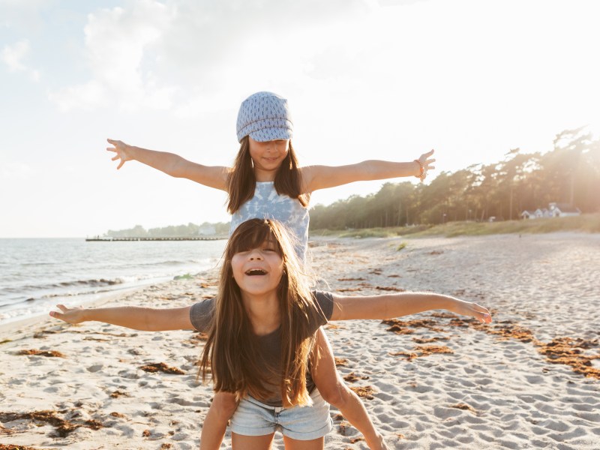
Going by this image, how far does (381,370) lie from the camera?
5.25 metres

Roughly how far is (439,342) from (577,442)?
3.21m

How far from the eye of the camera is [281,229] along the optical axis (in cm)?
229

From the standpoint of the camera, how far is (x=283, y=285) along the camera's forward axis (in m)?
2.27

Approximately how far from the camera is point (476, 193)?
60.5 m

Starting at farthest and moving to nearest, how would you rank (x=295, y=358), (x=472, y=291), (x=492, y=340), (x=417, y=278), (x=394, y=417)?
1. (x=417, y=278)
2. (x=472, y=291)
3. (x=492, y=340)
4. (x=394, y=417)
5. (x=295, y=358)

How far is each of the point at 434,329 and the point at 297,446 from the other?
18.3 ft

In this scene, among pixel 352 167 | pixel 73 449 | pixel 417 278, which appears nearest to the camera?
pixel 352 167

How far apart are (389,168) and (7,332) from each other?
9.07 metres

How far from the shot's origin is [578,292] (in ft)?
32.9

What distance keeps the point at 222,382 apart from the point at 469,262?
17.1m

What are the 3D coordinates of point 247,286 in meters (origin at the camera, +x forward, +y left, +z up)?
(2.15, 0.27, -0.32)

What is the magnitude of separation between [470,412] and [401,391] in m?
0.78

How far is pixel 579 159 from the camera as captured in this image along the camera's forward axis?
5044 cm

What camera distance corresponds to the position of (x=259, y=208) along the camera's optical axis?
2.47 metres

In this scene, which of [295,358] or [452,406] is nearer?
[295,358]

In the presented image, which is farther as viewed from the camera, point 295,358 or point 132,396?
point 132,396

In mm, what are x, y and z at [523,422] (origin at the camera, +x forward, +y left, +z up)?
(3721, -2038, -1805)

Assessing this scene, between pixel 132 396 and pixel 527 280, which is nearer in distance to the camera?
pixel 132 396

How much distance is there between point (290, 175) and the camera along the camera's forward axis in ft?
8.24

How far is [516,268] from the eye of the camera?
14555 millimetres

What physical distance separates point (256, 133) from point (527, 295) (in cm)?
1015

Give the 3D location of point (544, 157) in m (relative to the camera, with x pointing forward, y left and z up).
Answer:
(52.59, -31.61, 8.66)
